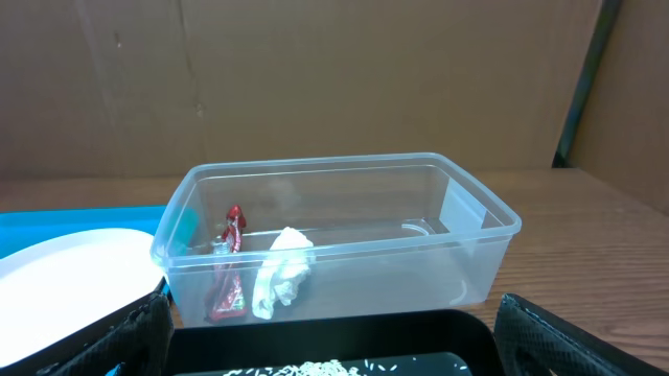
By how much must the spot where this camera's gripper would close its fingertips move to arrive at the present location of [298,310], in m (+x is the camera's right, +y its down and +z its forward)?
(-0.030, 0.078, 0.212)

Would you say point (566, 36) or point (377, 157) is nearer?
point (377, 157)

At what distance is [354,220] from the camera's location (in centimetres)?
47.2

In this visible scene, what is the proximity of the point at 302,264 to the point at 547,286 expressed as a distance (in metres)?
0.284

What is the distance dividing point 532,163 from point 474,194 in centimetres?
40.1

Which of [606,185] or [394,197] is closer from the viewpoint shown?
[394,197]

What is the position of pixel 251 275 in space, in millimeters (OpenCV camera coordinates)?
(-65, 72, 275)

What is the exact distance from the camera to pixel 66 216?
0.471m

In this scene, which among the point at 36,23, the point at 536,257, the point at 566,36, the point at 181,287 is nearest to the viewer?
the point at 181,287

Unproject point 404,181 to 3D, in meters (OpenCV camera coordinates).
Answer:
(0.097, -0.007, 0.456)

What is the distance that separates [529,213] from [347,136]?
1.056 ft

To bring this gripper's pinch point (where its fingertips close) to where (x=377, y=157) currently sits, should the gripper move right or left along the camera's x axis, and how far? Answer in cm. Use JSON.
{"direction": "right", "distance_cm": 6.1}

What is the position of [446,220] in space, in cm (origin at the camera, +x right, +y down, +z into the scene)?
(14.7, 4.4, 43.1)

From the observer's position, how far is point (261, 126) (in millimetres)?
599

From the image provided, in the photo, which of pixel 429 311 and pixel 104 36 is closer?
pixel 429 311

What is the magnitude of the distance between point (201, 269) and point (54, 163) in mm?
521

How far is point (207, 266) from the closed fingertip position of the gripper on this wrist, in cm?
19.5

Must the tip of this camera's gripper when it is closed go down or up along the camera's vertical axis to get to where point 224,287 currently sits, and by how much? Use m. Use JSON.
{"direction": "down", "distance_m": 0.049}

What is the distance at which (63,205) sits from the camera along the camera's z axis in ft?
1.707

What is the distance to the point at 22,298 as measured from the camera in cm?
33.7

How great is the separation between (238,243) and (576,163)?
684mm

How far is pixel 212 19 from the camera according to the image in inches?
20.35

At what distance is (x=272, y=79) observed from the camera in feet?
1.853

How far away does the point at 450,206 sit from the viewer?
423mm

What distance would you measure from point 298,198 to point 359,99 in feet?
0.794

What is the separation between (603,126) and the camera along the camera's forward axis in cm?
61.7

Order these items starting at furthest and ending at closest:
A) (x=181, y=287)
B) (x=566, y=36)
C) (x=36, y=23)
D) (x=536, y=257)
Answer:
1. (x=566, y=36)
2. (x=36, y=23)
3. (x=536, y=257)
4. (x=181, y=287)
